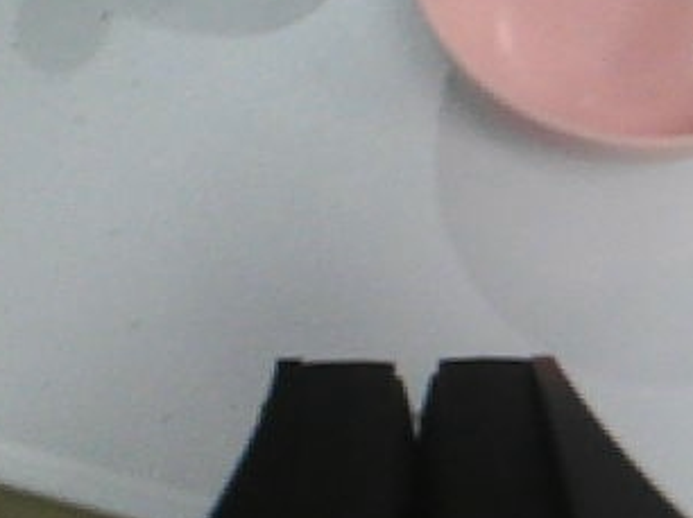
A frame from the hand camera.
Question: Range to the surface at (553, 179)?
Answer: About 347 mm.

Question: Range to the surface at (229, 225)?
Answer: About 350 mm.

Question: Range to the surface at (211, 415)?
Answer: About 331 mm.

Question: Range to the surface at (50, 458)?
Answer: About 331 mm.

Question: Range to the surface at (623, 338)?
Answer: About 330 mm.

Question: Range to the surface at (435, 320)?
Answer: About 336 mm.

